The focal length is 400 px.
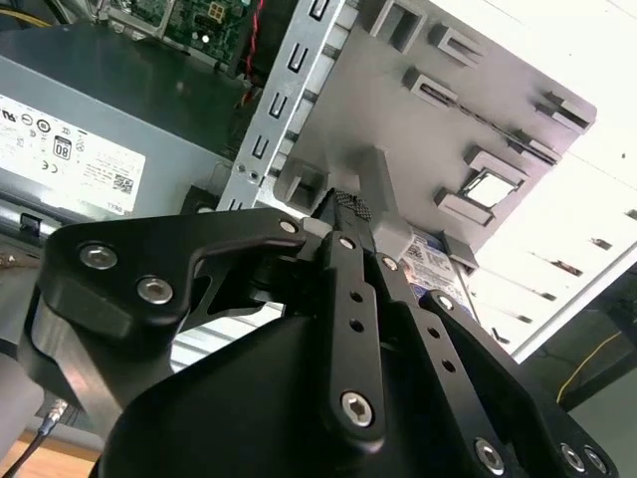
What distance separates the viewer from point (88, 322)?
69 millimetres

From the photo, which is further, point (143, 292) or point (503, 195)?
point (503, 195)

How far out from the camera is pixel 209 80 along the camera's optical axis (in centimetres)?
29.3

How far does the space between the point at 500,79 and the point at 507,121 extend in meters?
0.037

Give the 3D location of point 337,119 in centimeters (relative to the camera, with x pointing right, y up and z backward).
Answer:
(1.8, 10.2, -34.5)

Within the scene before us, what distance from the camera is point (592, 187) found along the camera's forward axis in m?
0.376

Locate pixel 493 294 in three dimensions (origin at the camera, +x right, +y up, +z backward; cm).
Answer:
(20.1, -6.6, -44.8)

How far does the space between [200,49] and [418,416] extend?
12.34 inches

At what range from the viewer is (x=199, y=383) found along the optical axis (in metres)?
0.065

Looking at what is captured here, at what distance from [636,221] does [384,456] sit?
17.82 inches

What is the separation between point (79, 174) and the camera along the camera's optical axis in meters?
0.215

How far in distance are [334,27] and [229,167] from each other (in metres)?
0.176

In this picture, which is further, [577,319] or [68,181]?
[577,319]

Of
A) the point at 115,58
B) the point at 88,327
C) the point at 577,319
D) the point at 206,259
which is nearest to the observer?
the point at 88,327

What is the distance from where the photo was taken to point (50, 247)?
0.071 metres

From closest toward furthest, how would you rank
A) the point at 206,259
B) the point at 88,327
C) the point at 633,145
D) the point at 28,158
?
1. the point at 88,327
2. the point at 206,259
3. the point at 28,158
4. the point at 633,145

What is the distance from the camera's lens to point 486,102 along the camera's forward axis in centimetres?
32.9

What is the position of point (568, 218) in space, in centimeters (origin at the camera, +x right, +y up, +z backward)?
(25.4, 1.8, -39.4)

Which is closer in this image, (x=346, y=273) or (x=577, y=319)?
(x=346, y=273)

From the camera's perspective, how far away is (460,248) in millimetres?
388

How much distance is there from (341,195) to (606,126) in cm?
31.1

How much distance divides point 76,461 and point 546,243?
4.907ft

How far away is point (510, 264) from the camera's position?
426mm
